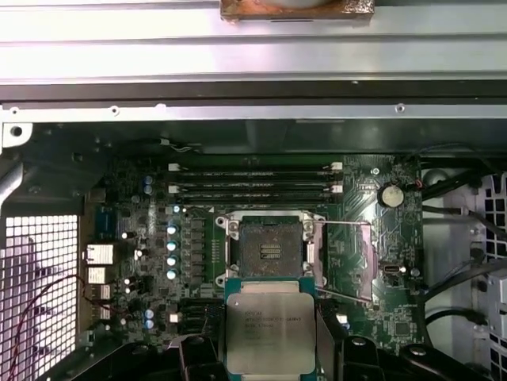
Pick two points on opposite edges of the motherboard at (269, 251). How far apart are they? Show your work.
Real span ≈ 29.7 cm
Edges: (90, 248), (422, 254)
Apparent span = √((422 - 90)² + (254 - 248)²) = 332 px
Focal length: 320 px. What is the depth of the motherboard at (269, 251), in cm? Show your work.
Distance from the camera = focal length × real span / apparent span = 320 × 29.7 / 332 = 28.6 cm
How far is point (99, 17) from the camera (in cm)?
31.9
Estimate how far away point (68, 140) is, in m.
0.20
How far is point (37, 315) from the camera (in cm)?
21.3
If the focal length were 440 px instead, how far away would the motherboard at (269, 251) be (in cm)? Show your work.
Distance from the camera = focal length × real span / apparent span = 440 × 29.7 / 332 = 39.4 cm
